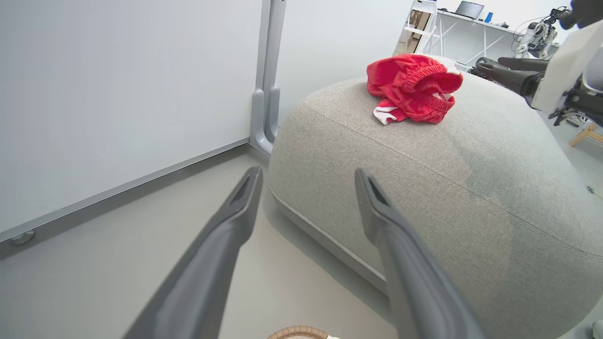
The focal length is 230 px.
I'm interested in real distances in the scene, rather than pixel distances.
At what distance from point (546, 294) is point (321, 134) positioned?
376 mm

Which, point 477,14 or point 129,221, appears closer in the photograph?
point 129,221

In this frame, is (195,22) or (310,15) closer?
(195,22)

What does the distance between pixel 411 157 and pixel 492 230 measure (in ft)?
0.459

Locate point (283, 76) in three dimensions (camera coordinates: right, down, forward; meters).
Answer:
(-0.058, -0.274, 0.730)

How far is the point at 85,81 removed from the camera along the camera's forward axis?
1.181 feet

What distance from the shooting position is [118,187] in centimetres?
49.6

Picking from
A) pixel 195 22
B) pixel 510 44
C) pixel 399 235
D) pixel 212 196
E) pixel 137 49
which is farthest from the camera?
pixel 510 44

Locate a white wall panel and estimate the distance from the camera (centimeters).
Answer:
(118, 94), 40.8 centimeters

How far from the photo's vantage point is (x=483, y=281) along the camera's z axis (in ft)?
0.993

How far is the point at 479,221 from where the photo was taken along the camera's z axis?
29.7 cm

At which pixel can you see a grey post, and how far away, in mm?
(266, 94), 711 mm

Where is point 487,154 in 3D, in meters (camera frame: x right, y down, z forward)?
(0.285, -0.012, 0.343)

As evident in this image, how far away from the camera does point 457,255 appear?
0.312 metres

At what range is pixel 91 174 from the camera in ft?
1.440

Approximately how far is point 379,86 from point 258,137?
432 millimetres

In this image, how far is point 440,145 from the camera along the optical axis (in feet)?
1.149

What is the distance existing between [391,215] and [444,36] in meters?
4.264

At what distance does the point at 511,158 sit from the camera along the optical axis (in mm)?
345
